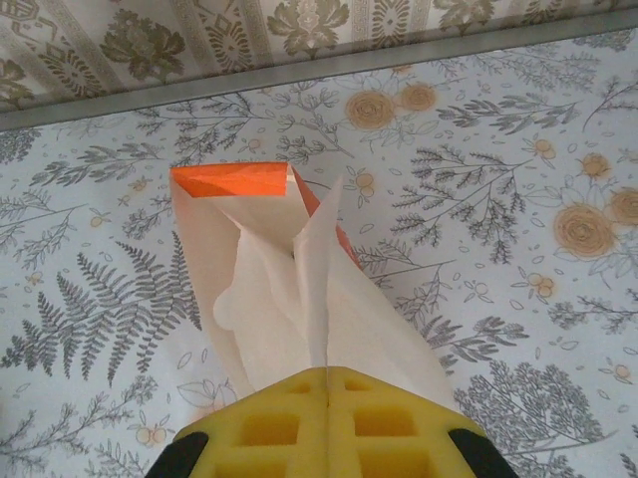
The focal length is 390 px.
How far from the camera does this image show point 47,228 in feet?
0.979

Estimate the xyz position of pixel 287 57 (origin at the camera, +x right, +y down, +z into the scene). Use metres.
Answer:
(-0.032, -0.168, 0.358)

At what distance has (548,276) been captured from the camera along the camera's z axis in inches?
10.27

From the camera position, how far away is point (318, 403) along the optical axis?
0.072m

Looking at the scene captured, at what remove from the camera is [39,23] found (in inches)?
11.62

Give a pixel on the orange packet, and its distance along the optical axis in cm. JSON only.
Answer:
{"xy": [229, 181], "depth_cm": 15.6}

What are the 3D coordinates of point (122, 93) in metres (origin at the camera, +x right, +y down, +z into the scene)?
(-0.186, -0.136, 0.359)

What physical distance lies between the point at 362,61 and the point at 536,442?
318 millimetres

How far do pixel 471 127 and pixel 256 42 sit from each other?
0.197m

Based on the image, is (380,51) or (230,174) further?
(380,51)

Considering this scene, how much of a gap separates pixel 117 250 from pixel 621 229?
1.190 ft

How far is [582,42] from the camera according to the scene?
1.079 ft

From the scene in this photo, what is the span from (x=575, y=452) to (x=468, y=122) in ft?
0.769

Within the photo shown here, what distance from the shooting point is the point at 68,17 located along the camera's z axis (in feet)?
0.965

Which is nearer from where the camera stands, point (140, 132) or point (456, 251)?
point (456, 251)

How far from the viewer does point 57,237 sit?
29.5cm

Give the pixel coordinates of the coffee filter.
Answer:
(299, 299)

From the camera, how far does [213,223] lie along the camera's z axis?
0.536ft

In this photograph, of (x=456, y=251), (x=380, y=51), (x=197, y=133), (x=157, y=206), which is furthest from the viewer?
(x=380, y=51)
